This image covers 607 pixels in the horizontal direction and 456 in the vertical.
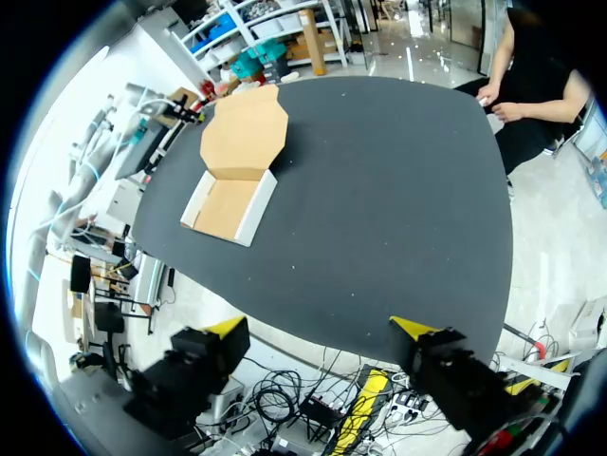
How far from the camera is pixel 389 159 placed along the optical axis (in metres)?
0.326

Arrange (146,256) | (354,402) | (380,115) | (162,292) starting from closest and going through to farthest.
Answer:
(380,115) → (354,402) → (146,256) → (162,292)

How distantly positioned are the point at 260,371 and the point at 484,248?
1.122m

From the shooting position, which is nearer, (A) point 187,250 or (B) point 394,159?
(B) point 394,159

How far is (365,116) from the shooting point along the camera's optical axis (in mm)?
377

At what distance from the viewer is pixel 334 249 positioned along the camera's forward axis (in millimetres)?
304

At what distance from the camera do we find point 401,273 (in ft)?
0.871

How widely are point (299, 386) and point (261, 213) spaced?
905mm

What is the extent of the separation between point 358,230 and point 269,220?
6.27 inches

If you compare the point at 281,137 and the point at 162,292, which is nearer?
the point at 281,137

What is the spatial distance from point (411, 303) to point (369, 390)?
0.852 meters

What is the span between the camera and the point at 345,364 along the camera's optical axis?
0.861 meters

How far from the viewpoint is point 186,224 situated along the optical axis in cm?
39.5

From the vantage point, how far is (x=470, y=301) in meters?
0.221

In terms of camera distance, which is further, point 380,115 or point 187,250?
point 187,250

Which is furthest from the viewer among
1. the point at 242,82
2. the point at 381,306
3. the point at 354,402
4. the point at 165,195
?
the point at 242,82

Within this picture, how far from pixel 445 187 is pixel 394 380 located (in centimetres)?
94.5

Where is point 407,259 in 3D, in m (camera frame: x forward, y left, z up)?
(0.269, -0.131, -0.023)

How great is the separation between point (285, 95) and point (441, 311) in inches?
27.20

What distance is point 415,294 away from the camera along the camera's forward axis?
0.821 feet

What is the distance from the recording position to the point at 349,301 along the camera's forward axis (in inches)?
10.79

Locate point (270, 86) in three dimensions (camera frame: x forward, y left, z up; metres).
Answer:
(0.291, 0.092, 0.307)

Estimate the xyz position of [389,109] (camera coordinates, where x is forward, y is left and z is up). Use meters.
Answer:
(0.368, -0.169, 0.316)
